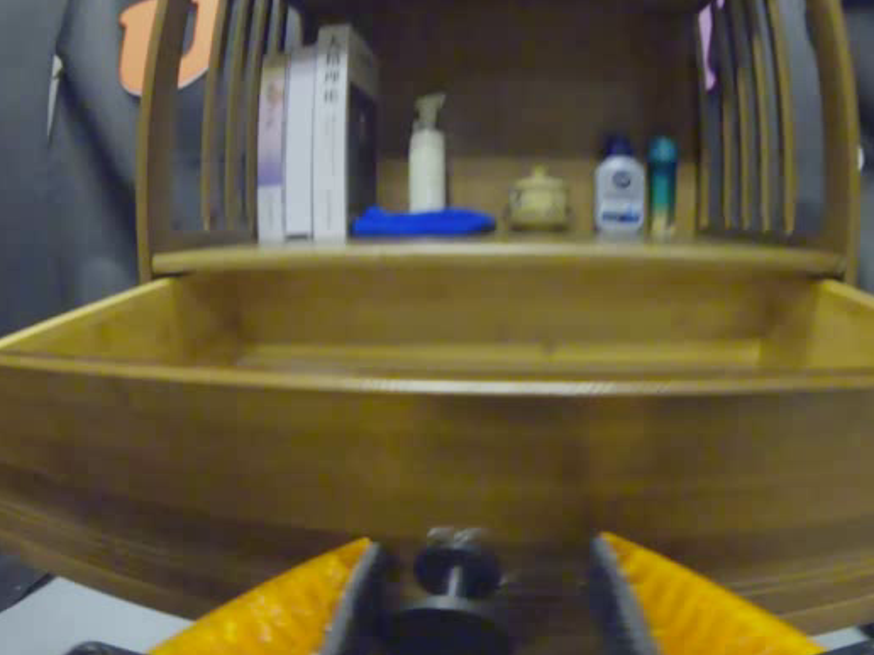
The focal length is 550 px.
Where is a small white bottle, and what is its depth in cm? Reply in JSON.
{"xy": [424, 153], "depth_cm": 63.0}
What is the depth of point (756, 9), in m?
0.411
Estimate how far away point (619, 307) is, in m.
0.432
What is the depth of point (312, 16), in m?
0.600
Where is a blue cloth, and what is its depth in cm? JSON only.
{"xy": [380, 220], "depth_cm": 55.6}
